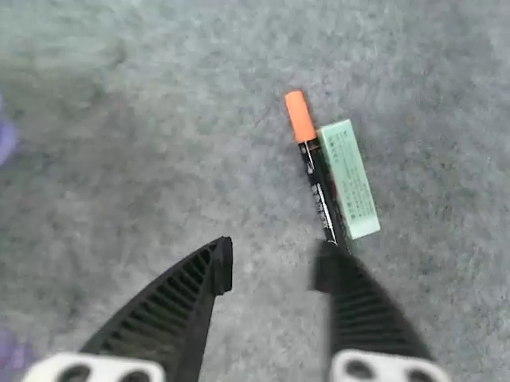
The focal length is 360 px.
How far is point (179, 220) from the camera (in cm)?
19.6
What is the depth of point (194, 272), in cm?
11.4
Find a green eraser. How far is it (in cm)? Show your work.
Location: (337, 137)
Edges: (333, 123), (365, 235)
Apparent size = √((365 − 333)² + (235 − 123)²) = 116 px
True size ≈ 6.5 cm
Distance = focal length × true size / apparent size = 360 × 6.5 / 116 = 20.2 cm
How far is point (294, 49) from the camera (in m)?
0.19
